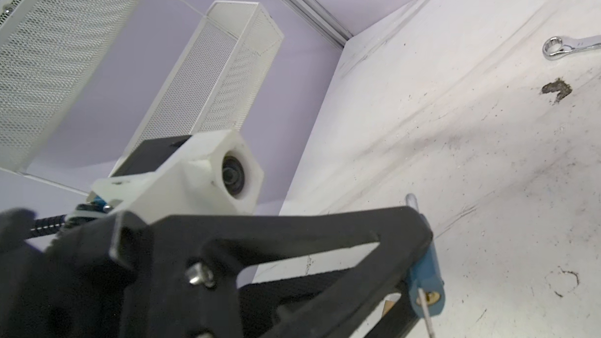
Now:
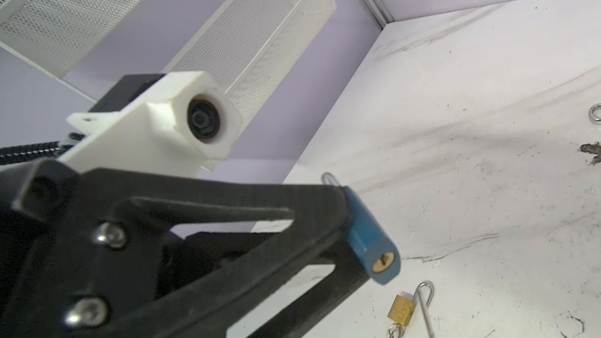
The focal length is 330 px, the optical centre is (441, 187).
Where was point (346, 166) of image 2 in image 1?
[327, 188]
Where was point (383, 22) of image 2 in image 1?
[343, 41]
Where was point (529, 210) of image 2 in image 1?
[502, 172]
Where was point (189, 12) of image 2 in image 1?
[144, 80]
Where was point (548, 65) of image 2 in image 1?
[497, 21]
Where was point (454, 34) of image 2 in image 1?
[406, 26]
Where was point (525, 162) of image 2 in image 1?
[490, 124]
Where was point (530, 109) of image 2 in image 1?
[486, 70]
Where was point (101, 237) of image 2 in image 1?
moved
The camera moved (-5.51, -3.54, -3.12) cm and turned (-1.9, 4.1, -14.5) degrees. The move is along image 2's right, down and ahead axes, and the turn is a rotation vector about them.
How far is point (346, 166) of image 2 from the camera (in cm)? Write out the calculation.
In image 1: (327, 188)
Lens distortion: small
Without the rotation = (327, 188) rotated by (1.9, -4.1, 14.5) degrees = (305, 145)
Shift in x = 305 - 346 = -41 px
Pixels from centre = 305 - 441 = -136 px
Depth = (focal length * move right - pixels from centre * move ahead) / shift = (330 * (-5.51) - (-136) * (-3.12)) / (-41) = (-1818.3 - 424.32) / (-41) = -2242.62 / (-41) = 54.7 cm
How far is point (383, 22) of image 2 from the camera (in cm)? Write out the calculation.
In image 1: (343, 41)
Lens distortion: small, but non-square pixels can throw off triangulation
Estimated depth ~ 78.2 cm
